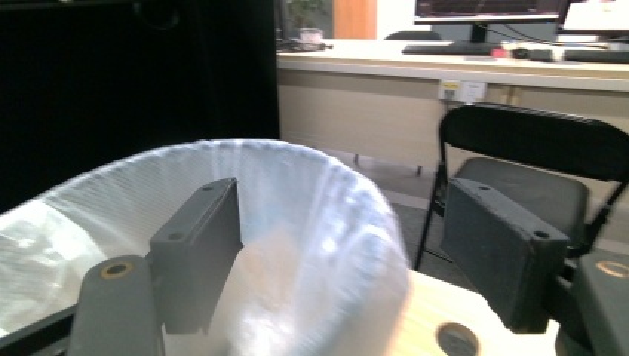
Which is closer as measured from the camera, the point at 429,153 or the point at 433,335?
the point at 433,335

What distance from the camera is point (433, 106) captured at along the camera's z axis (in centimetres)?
144.9

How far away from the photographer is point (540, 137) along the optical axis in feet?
2.52

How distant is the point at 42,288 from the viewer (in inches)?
8.23

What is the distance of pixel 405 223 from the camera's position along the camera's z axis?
1.65 metres

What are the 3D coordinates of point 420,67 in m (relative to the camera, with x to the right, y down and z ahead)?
(0.451, -0.467, 1.362)

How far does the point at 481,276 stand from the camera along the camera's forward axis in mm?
84

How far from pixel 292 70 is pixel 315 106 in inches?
8.60

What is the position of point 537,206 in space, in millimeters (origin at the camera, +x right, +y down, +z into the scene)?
(678, 89, 971)

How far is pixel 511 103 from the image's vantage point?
4.175 ft

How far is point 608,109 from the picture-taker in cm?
114.6

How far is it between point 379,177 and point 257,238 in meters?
1.78

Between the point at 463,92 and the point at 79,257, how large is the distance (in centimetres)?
138.0

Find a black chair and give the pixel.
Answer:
(534, 171)

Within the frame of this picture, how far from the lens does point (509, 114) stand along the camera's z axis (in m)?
0.77

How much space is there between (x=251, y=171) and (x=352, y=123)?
4.785 ft

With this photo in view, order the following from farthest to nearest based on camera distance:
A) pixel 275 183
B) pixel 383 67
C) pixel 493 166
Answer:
pixel 383 67
pixel 493 166
pixel 275 183
